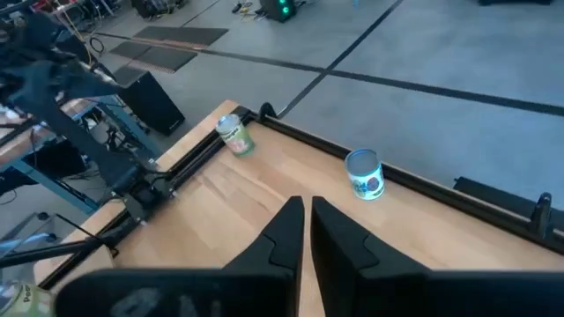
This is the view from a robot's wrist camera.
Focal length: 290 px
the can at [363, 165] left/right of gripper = Right.
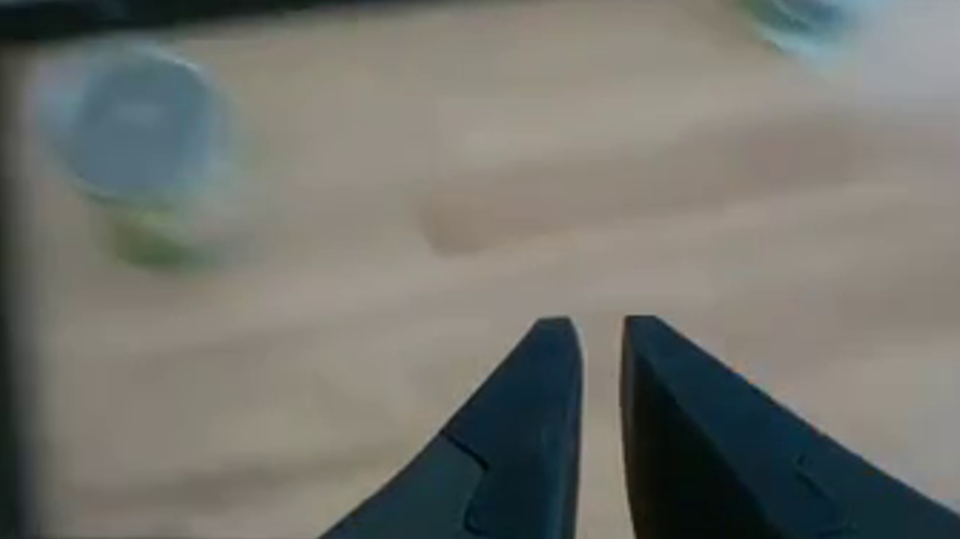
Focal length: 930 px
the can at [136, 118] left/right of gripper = Left.
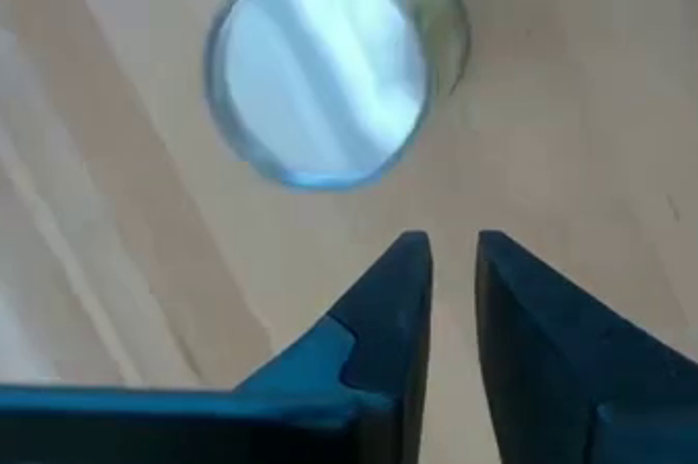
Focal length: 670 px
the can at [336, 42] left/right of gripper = Left.
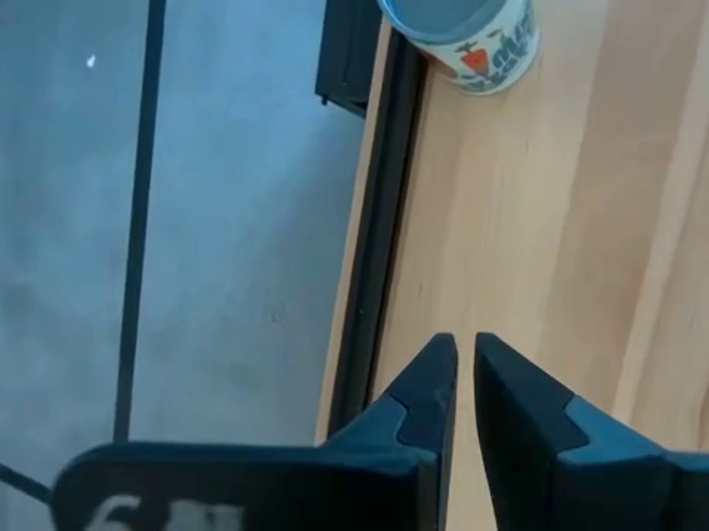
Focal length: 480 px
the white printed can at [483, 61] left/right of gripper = Right.
